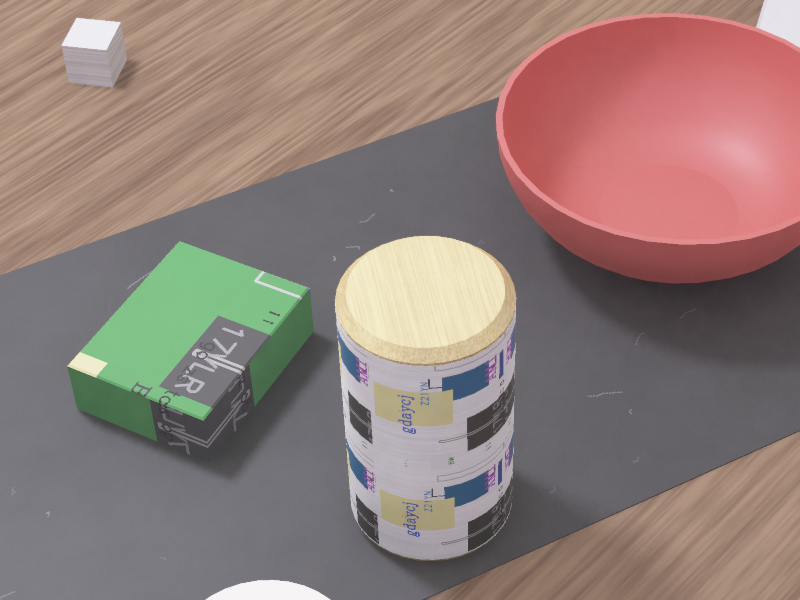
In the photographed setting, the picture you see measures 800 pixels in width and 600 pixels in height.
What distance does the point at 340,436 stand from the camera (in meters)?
0.770

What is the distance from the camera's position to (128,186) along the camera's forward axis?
89.1cm

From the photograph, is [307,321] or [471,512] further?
[307,321]

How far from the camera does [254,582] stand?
694 mm

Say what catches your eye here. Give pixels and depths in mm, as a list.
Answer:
- bowl [659, 145]: 890 mm
- block [94, 52]: 933 mm

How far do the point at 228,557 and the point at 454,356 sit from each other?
0.493ft

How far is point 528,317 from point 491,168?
10.4 cm

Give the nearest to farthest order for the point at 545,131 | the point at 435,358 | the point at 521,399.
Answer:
1. the point at 435,358
2. the point at 521,399
3. the point at 545,131

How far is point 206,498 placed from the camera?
749 millimetres

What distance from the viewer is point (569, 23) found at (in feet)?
3.198

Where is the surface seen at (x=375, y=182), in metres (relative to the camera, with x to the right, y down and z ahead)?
(-0.012, -0.057, 0.886)

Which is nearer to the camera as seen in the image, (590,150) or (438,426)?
(438,426)

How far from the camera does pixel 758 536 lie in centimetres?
72.7

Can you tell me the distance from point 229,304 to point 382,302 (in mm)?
151

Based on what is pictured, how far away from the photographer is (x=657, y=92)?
892 millimetres

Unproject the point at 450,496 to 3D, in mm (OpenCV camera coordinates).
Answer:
(19, 75, 690)

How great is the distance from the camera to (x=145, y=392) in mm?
753
